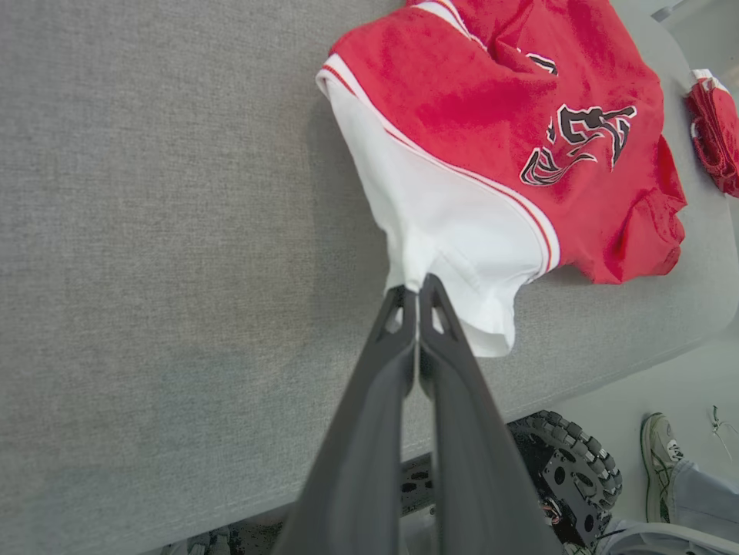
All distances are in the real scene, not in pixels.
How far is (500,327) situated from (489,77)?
0.521 ft

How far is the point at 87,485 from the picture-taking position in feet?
0.56

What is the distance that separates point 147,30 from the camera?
18.3 cm

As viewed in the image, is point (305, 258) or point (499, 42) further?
point (499, 42)

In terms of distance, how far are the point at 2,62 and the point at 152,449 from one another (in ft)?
0.59

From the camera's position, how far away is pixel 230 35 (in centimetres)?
19.9

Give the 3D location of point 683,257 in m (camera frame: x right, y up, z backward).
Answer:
(0.377, 0.024, -0.412)

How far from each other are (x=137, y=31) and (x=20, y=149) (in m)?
0.08

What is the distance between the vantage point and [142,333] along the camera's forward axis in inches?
6.95

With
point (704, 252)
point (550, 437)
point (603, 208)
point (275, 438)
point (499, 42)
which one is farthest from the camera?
point (550, 437)

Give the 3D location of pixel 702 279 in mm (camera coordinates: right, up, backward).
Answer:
(426, -3, -436)

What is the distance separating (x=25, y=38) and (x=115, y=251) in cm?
10.0

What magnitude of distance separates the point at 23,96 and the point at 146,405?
0.14 metres

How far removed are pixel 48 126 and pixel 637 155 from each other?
1.425 ft

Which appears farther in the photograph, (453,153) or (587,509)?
(587,509)

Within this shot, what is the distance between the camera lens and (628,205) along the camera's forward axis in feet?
1.10

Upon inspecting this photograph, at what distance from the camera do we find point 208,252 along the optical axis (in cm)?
18.8

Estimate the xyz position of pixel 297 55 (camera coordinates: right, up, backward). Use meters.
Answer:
(-0.041, 0.127, -0.214)

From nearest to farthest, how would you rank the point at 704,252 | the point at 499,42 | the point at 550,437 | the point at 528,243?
1. the point at 528,243
2. the point at 499,42
3. the point at 704,252
4. the point at 550,437

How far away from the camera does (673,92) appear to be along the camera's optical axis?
18.45 inches

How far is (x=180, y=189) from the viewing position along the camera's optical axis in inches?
7.24

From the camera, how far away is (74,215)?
6.55 inches

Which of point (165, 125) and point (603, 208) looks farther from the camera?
point (603, 208)
